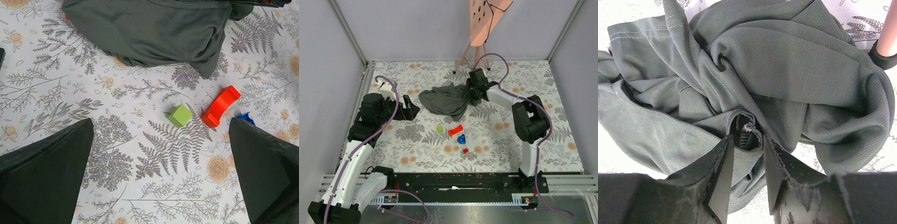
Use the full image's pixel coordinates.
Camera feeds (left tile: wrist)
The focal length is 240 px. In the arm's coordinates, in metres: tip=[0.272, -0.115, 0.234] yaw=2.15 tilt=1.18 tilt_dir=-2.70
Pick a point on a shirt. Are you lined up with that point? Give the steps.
Shirt: at (148, 18)
Where the gripper would land if lowered straight down: (110, 146)
Offset right in the picture ≈ 0.040 m
Offset up in the picture ≈ 0.193 m
Picture right, in the arm's axes = (cos(yaw), sin(yaw)) = (cos(2.15), sin(2.15)) = (-0.547, 0.837)
Picture up, in the arm's axes = (-sin(yaw), cos(yaw)) = (-0.837, -0.547)
Move = offset right · picture right + offset up · picture up = 0.040 · (-0.547, 0.837) + 0.193 · (-0.837, -0.547) = (-0.183, -0.072) m
Goal = tip + move = (0.272, -0.115) + (-0.183, -0.072) = (0.089, -0.187) m
Distance to move = √((-0.183)² + (-0.072)²) = 0.197 m
Lined up (within 0.02 m)? 0.197 ≥ 0.02, so no
